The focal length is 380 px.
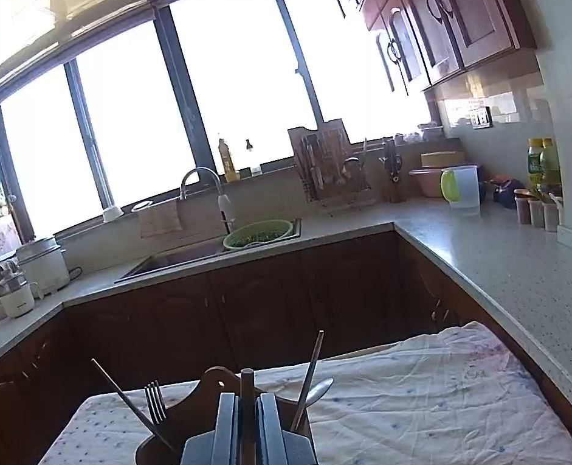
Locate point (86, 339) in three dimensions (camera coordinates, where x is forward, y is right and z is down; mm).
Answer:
(1447, -886, 450)

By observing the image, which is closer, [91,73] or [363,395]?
[363,395]

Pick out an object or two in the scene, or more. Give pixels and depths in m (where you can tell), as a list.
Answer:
- metal spoon [320, 389]
- speckled grey kitchen counter [478, 249]: 0.822 m
- metal fork [154, 404]: 0.309 m

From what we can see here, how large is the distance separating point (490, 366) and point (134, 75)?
2.215 meters

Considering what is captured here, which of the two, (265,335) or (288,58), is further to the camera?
(288,58)

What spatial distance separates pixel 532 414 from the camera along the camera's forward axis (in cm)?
35.0

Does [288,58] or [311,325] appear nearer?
[311,325]

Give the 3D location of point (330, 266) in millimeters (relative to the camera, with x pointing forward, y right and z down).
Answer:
(1350, 161, 119)

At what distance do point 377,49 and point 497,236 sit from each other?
125.1 centimetres

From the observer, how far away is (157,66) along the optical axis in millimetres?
1952

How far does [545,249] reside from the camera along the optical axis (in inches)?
28.23

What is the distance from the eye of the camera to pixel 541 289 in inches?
21.64

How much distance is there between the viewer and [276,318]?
54.99 inches

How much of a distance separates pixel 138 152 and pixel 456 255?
182.8cm

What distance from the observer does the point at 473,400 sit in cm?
41.5

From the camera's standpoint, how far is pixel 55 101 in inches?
77.69

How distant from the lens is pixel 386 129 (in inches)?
76.13

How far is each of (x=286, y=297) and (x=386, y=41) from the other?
4.074 feet
